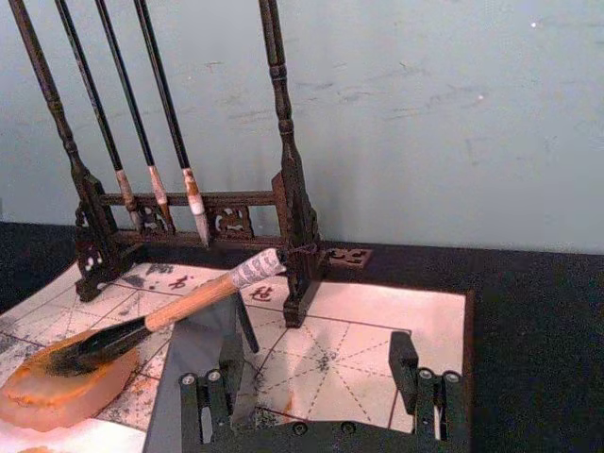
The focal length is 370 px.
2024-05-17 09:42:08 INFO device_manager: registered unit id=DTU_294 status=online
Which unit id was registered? The registered unit id was DTU_294.
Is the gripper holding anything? No, its jaws are open and nothing is between them.
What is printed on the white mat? Grid squares with dashed diagonal lines
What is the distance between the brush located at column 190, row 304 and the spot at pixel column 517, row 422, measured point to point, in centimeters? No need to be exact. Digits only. 21
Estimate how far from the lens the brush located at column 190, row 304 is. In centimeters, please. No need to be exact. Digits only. 23
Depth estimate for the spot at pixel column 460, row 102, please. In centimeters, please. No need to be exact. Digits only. 34
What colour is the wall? Blue-grey
